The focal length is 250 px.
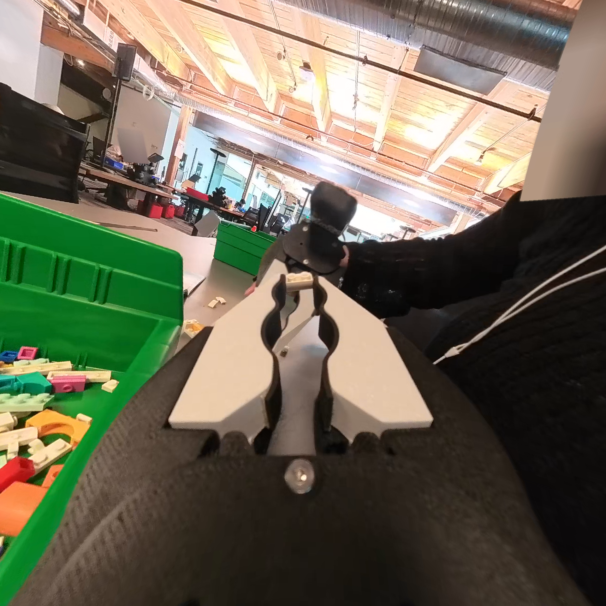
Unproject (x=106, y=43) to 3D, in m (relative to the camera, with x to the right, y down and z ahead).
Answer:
(-3.542, -4.674, 4.583)

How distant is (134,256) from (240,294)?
1.019 ft

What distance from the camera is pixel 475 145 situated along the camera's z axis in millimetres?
4431

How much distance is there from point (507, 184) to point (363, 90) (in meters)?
2.958

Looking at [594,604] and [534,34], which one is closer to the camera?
[594,604]

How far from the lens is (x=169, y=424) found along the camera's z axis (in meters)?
0.063

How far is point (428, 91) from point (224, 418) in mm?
5100

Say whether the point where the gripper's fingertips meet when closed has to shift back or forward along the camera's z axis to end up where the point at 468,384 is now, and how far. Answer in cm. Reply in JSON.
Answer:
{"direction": "forward", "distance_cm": 6.3}

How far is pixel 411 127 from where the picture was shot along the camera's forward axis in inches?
184.74

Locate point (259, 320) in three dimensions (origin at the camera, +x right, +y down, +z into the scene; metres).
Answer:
(-0.017, 0.007, 0.097)

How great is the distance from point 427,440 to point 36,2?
856.1 centimetres

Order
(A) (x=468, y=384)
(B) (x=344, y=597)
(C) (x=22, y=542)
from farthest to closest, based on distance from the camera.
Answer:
(A) (x=468, y=384) > (C) (x=22, y=542) > (B) (x=344, y=597)

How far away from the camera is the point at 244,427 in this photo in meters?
0.066

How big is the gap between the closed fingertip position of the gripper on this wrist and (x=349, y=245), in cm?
26.7

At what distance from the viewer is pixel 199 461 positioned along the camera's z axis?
0.172 feet

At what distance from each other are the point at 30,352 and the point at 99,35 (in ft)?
23.685

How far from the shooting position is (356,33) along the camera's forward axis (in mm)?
3209

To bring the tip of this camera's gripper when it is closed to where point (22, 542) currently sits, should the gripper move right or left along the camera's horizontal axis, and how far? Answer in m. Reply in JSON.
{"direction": "left", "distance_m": 0.073}

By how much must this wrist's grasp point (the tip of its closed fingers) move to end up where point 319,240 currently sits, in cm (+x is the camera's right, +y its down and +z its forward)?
(2.0, -5.9, 15.3)

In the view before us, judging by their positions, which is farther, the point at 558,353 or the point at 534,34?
the point at 534,34

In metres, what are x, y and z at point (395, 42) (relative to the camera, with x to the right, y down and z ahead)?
(0.764, -2.144, 2.090)

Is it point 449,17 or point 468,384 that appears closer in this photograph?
point 468,384

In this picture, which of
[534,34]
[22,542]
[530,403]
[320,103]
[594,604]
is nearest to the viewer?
[22,542]

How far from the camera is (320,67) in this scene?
388.1 centimetres

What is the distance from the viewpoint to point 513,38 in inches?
68.81

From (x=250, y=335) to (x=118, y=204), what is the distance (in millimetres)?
6200

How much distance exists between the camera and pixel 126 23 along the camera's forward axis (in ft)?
14.747
